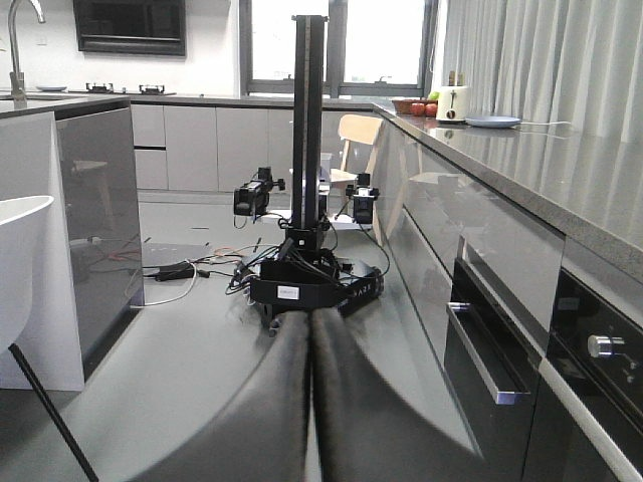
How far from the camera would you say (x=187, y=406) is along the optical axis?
5.230ft

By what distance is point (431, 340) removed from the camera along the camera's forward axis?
1.844m

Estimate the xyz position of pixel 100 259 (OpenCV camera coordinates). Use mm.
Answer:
(-749, 142, 1798)

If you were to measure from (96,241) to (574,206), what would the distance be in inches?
59.53

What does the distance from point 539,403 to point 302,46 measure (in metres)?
1.528

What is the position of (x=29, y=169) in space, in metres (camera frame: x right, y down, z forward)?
(-0.778, -0.142, 1.395)

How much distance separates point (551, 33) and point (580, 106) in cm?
51.9

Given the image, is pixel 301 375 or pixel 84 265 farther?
pixel 84 265

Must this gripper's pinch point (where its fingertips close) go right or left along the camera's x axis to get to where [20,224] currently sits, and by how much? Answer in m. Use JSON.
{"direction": "left", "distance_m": 0.531}

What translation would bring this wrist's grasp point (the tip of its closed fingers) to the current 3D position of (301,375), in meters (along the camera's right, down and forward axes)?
(-0.002, -0.003, -0.034)

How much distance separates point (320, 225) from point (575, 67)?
1.277 meters

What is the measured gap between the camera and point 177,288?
8.052ft

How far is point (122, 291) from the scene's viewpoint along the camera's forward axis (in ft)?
6.651

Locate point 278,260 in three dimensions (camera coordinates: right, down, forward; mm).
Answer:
(-128, 170, 2086)

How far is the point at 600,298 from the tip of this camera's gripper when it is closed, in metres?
0.746

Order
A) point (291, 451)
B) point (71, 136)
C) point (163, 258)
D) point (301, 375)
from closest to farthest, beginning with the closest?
point (291, 451)
point (301, 375)
point (71, 136)
point (163, 258)

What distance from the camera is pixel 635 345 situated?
2.136 feet

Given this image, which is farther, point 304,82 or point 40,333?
point 304,82

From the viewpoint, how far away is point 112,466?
53.11 inches

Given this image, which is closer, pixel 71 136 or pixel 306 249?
pixel 71 136

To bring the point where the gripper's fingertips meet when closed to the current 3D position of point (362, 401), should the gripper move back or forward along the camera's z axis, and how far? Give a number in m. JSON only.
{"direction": "back", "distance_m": 0.043}

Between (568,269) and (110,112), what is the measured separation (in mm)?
1619

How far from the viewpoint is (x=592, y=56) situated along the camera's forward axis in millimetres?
1902

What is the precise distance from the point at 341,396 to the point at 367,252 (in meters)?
3.063

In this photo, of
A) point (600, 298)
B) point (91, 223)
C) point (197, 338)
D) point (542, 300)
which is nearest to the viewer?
point (600, 298)

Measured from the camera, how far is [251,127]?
4013 millimetres

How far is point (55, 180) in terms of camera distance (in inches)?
58.04
